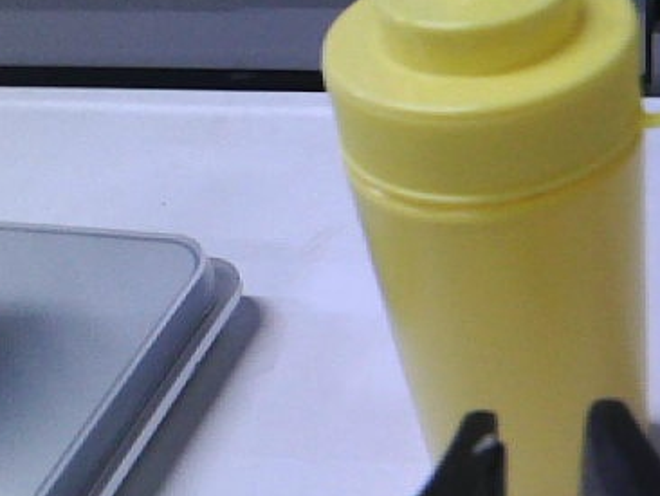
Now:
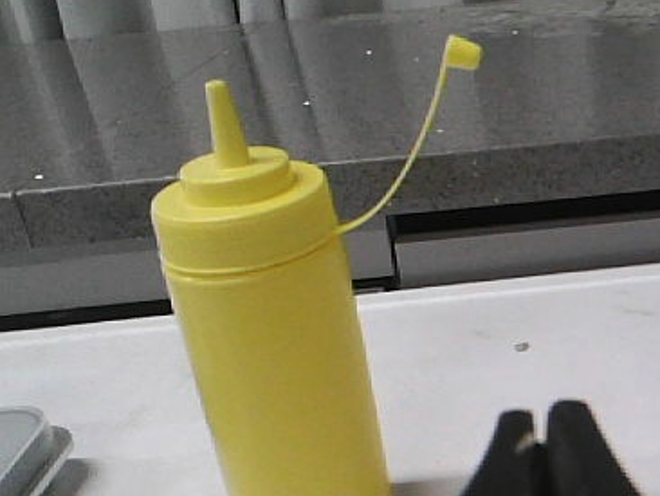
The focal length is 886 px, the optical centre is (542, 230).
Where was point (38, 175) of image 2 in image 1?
out of view
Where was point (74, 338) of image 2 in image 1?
[256, 110]
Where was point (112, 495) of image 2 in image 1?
[288, 361]
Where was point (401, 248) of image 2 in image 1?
out of view
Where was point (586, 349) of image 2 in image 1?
out of view
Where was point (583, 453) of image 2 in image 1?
on the gripper
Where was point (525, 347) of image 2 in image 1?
out of view
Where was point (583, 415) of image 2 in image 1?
on the gripper
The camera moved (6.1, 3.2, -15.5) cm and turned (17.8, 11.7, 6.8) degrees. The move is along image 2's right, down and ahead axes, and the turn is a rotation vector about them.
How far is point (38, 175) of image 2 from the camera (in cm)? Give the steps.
Match in image 1: out of view, so can't triangulate
Estimated depth: about 59.0 cm
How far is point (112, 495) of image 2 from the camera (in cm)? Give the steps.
Match in image 1: (288, 361)
Lens distortion: small
Without the rotation = (288, 361) rotated by (-17.8, -11.7, -6.8) degrees = (73, 743)
Parallax in y = 743 - 495 = 248 px
Pixels from centre = 743 - 230 = 513 px
Depth = (focal length * move down - pixels from centre * move ahead) / parallax = (886 * 3.2 - 513 * (-15.5)) / 248 = (2835.2 - (-7951.5)) / 248 = 10786.7 / 248 = 43.5 cm
